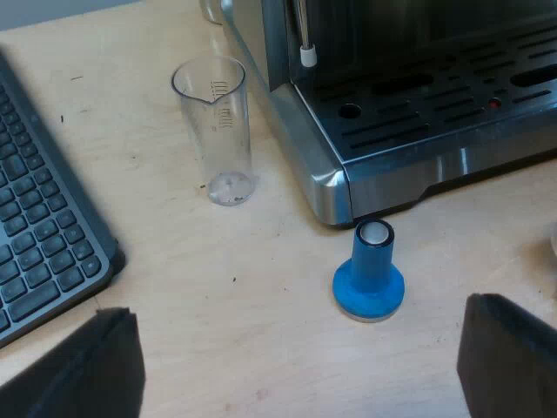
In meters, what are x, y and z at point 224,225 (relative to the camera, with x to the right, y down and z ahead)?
(-0.050, 0.003, 0.433)

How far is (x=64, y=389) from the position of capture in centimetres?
8.4

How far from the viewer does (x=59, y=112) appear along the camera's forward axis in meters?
0.541

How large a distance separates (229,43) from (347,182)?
0.279m

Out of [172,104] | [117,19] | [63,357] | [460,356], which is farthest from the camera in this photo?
[117,19]

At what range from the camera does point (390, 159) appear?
39.5 cm

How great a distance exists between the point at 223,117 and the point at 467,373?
0.947 feet

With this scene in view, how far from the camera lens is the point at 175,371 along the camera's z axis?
35.4cm

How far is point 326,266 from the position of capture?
401 millimetres

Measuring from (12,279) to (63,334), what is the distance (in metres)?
0.061

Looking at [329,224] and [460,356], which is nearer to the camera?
[460,356]

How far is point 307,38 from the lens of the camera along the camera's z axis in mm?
418

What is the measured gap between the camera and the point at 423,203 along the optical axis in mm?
437

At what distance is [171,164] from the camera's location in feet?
1.586

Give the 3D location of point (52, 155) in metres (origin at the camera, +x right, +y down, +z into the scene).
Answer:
(-0.207, -0.059, 0.473)

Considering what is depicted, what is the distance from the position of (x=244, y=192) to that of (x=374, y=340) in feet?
0.543

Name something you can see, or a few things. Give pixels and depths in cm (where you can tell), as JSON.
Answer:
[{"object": "clear measuring glass", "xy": [218, 130]}, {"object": "dark keyboard", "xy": [39, 236], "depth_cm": 41.3}, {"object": "blue tamper", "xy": [368, 278], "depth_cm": 34.8}]

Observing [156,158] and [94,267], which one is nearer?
[94,267]
